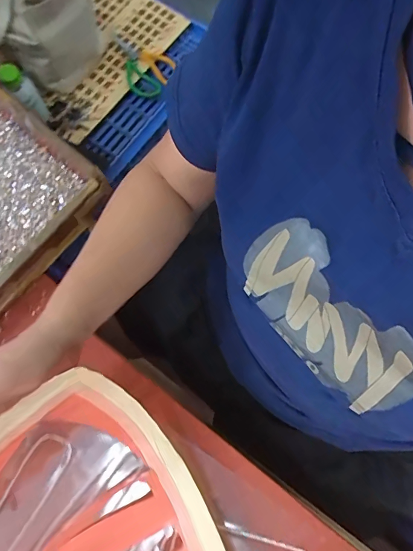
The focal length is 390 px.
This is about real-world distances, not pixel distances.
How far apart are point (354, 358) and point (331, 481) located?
0.259 meters

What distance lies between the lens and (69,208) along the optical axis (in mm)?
417

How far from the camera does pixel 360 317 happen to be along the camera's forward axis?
9.92 inches

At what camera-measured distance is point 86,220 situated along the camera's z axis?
450 millimetres

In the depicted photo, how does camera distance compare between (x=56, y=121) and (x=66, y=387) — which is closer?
(x=66, y=387)

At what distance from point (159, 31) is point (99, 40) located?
0.463ft

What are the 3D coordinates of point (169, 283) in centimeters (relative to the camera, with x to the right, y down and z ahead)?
(-4.8, 1.1, 51.1)

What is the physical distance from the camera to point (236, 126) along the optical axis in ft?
0.921

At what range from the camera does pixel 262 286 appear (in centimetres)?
31.6

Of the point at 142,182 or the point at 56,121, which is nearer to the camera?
the point at 142,182

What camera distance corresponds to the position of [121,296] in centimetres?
37.2

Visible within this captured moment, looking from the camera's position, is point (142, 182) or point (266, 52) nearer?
point (266, 52)

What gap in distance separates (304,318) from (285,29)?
19.5 cm

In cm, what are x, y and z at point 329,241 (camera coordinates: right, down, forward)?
(8.3, -2.3, 26.0)

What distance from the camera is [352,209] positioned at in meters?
0.241

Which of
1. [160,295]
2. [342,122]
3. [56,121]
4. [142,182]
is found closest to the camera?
[342,122]

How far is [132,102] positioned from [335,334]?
728mm

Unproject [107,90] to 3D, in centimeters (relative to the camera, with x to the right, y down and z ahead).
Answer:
(-21.1, -39.3, 82.6)

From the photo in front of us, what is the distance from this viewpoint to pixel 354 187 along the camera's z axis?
0.234 metres

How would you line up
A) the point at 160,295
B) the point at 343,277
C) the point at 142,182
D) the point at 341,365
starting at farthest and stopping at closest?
1. the point at 160,295
2. the point at 142,182
3. the point at 341,365
4. the point at 343,277

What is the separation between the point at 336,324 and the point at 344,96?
0.149 m

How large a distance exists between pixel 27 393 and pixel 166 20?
0.882 meters

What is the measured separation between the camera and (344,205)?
24.5cm
